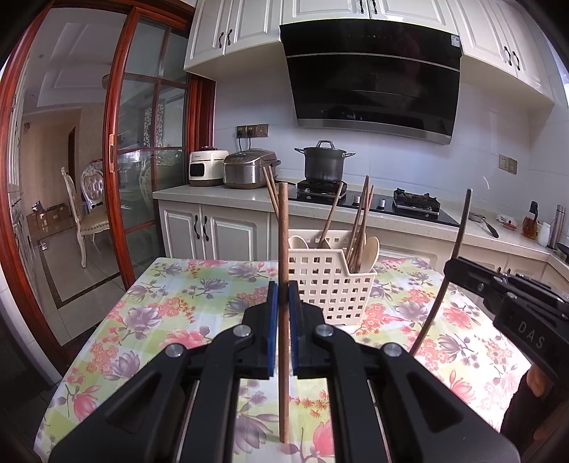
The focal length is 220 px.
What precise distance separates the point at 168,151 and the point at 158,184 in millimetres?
253

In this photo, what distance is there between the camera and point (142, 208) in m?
1.258

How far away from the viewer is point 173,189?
48.13 inches

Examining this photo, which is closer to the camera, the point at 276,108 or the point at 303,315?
the point at 303,315

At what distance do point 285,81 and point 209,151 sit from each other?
0.696m

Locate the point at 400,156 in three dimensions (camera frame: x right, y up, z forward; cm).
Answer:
(68.6, 45.4, 110.1)

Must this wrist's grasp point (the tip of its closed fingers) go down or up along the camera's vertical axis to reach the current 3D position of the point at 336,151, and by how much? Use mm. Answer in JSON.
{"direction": "up", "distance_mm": 411}

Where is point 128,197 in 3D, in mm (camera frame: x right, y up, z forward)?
(-985, 232, 1129)

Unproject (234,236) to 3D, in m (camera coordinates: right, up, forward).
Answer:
(-0.226, -0.011, 1.003)

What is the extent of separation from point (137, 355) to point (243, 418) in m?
0.191

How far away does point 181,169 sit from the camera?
1528 millimetres

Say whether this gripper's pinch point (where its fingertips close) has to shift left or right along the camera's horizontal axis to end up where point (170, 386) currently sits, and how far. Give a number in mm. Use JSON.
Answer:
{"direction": "left", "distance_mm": 34}

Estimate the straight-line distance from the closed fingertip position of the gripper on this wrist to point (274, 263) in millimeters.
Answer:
439

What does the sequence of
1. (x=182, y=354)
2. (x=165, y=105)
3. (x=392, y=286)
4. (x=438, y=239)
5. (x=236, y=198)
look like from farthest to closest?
(x=165, y=105) > (x=236, y=198) > (x=438, y=239) > (x=392, y=286) > (x=182, y=354)

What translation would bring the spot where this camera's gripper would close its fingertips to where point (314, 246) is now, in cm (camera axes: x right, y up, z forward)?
(5.3, 1.5, 24.0)

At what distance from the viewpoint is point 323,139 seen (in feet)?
4.105

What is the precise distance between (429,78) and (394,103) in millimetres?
249

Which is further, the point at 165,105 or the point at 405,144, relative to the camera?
the point at 165,105

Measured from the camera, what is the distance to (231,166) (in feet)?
3.680

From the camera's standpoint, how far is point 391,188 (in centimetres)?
118.4

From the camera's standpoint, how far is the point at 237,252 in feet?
3.378

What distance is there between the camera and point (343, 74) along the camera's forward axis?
2.847ft

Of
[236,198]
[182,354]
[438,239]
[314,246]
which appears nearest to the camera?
[182,354]

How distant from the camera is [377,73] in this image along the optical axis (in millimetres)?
791

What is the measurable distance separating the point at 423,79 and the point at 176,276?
50.76 inches

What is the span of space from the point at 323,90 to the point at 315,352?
1.229 m

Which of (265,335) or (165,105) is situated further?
(165,105)
